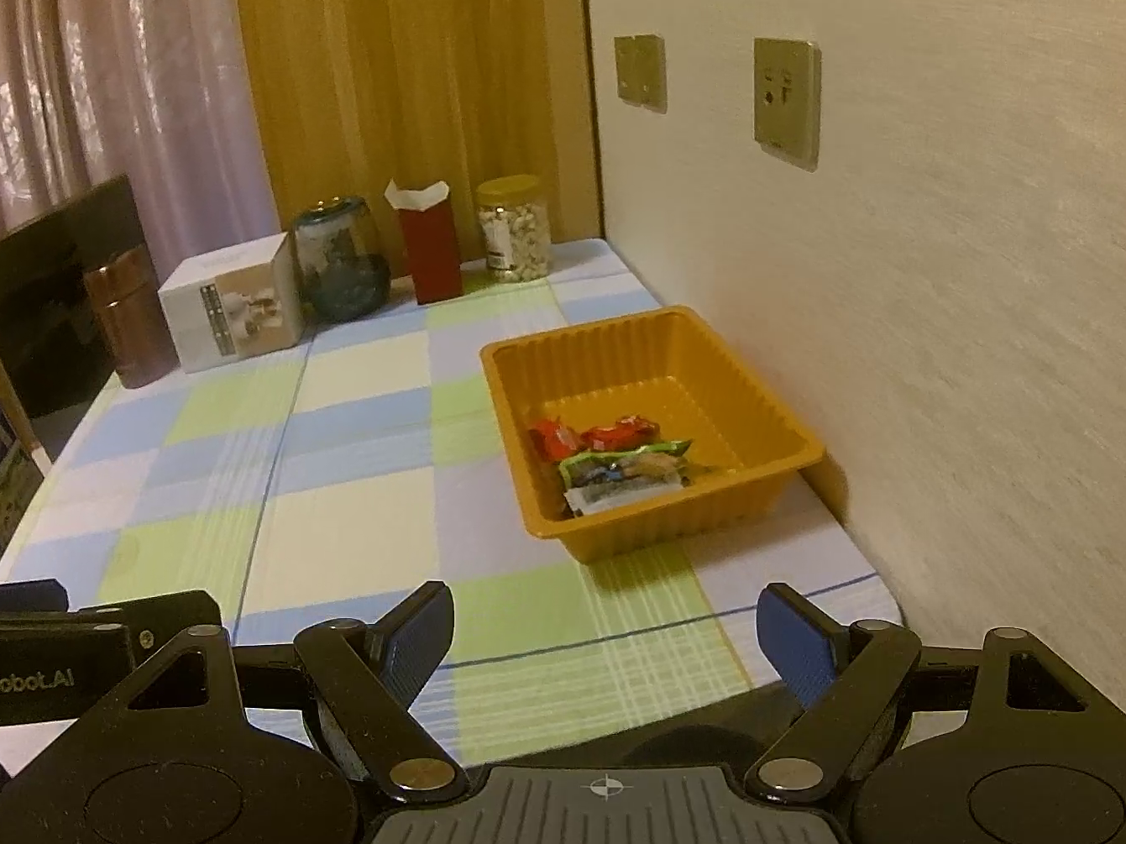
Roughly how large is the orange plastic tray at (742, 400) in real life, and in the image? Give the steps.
Physical span: about 21.1 cm
Edge pixels: (507, 460), (781, 402)
Apparent span = sqrt((781 - 507)^2 + (460 - 402)^2) = 280 px
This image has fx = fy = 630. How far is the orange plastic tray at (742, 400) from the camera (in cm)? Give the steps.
Distance = focal length * physical span / apparent span = 630 * 21.1 / 280 = 47.5 cm
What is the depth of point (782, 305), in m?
0.478
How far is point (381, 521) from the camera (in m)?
0.498
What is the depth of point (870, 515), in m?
0.413
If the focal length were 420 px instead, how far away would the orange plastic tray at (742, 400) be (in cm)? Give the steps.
Distance = focal length * physical span / apparent span = 420 * 21.1 / 280 = 31.6 cm
